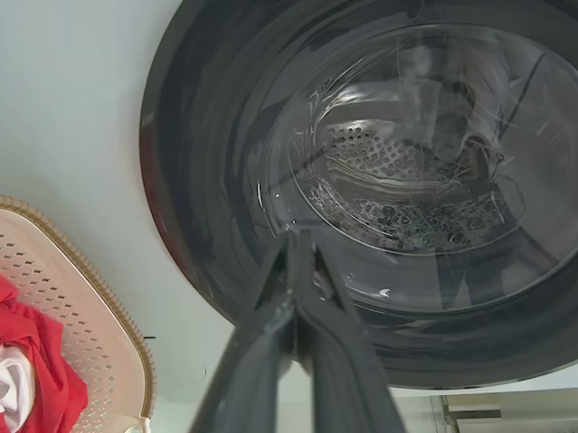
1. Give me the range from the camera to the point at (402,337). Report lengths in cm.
49.2 centimetres
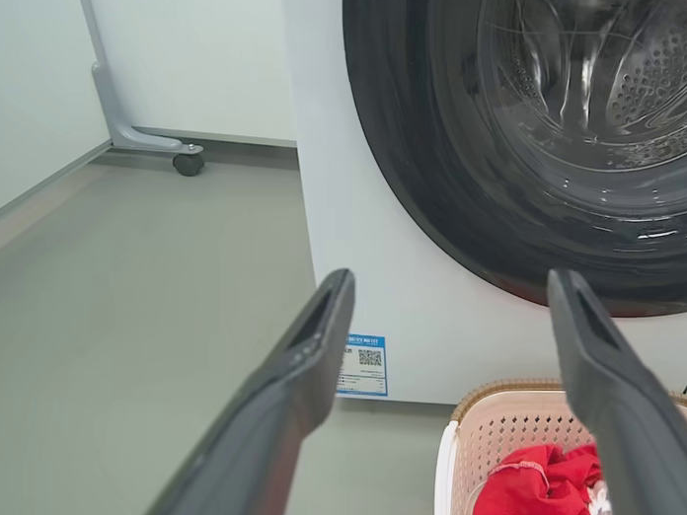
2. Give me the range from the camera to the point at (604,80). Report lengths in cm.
39.0 centimetres
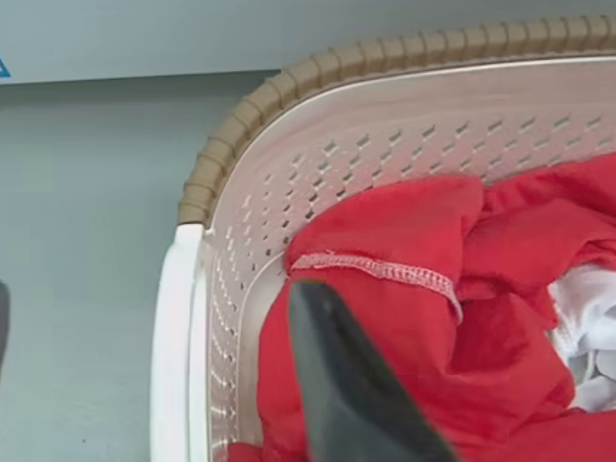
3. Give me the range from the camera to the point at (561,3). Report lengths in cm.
32.8 centimetres
